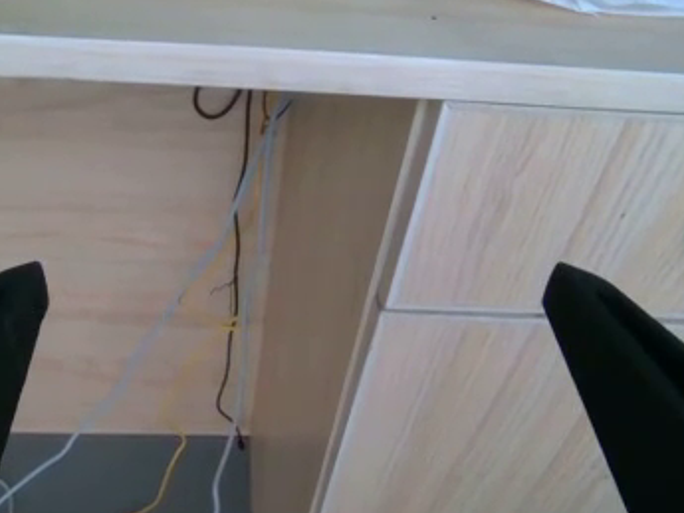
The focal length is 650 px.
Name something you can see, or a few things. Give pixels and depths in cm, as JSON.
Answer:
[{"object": "drawer", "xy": [613, 199], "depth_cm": 35.3}]

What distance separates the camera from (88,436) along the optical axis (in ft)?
3.666

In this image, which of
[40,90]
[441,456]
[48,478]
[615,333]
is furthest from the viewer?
[48,478]

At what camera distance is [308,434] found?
56.1 cm

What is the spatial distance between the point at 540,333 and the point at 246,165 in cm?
51.3

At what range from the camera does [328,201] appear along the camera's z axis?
0.514 m

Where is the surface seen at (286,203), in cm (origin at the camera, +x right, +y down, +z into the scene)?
(-6.6, -6.1, 75.3)

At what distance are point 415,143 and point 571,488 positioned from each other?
0.348 meters

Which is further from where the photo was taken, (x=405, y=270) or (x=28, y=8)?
(x=405, y=270)

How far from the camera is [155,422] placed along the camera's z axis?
1.148 meters

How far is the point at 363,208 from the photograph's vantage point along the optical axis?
15.96 inches

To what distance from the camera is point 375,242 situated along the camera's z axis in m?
0.376

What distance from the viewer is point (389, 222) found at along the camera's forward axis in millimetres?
354

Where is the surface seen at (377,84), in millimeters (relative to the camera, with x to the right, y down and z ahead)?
(14, -73, 292)

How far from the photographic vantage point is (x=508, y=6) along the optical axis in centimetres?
36.0

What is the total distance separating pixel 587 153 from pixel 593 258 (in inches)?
2.80

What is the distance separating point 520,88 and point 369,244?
12.4cm

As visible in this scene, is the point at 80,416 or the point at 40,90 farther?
the point at 80,416
